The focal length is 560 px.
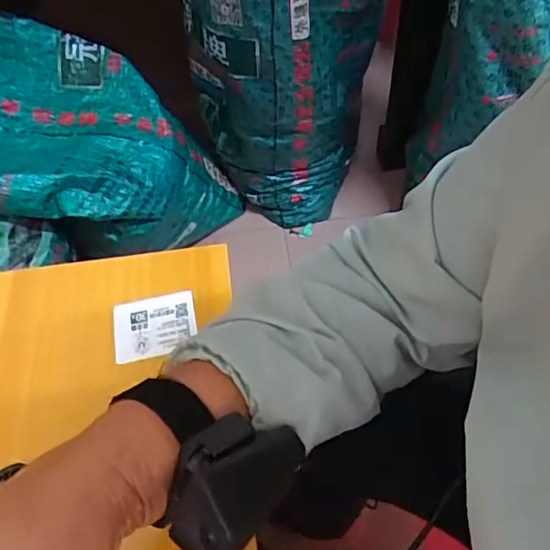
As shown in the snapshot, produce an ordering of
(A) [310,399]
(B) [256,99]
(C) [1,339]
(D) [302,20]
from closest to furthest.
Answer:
1. (A) [310,399]
2. (C) [1,339]
3. (D) [302,20]
4. (B) [256,99]

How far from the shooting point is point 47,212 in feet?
2.681

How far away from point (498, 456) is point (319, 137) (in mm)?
781

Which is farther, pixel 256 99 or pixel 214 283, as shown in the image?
pixel 256 99

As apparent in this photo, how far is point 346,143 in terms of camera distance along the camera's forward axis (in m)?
1.024

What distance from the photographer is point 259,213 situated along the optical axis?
111.1 cm

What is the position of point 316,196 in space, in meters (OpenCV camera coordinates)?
(0.081, -0.155, 1.087)

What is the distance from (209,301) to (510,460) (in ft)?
0.801

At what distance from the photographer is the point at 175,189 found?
3.038ft

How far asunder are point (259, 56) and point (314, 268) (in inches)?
21.64

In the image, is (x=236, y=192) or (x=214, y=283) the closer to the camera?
(x=214, y=283)

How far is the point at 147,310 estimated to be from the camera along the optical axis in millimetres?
427

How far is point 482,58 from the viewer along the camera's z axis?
2.287 ft

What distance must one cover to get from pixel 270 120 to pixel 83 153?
30.2 cm

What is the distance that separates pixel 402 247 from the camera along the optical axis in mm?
309

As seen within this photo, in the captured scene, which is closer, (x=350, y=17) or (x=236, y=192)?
(x=350, y=17)

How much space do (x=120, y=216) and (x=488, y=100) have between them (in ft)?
1.831

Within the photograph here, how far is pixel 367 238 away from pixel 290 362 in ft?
0.316

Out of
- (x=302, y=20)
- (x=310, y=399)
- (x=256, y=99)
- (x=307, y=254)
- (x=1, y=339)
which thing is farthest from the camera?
(x=307, y=254)

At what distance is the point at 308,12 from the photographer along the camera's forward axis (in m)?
0.755

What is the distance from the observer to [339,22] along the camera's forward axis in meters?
0.805

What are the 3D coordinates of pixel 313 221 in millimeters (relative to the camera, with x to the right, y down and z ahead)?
(78, -108, 1120)

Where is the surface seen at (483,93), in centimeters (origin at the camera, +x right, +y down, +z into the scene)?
(28.2, -24.5, 73.2)
